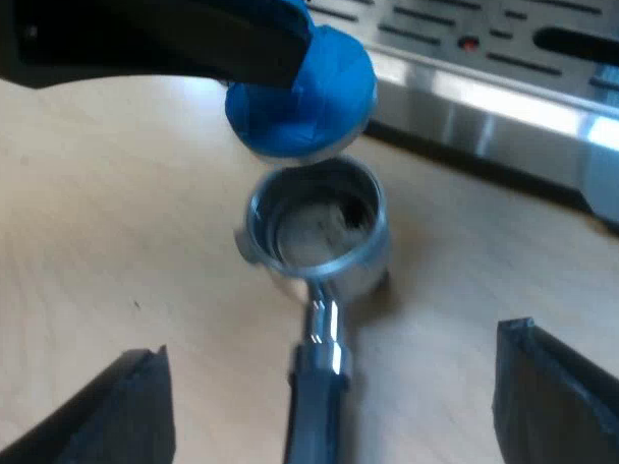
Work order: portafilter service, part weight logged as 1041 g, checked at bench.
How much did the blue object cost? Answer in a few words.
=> Can't tell from the photo.
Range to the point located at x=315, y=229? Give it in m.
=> 0.272 meters
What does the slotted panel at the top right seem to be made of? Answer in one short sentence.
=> It seems to be made of shiny metal.
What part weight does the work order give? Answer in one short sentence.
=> The work order gives a part weight of 1041 g.
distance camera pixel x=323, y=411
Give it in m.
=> 0.238 meters
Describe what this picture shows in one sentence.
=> A black gripper holds a blue object above a round metal basket with a long dark handle, which lies on a pale surface beside a slotted metal panel.
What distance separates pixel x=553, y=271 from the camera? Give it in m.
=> 0.287 meters
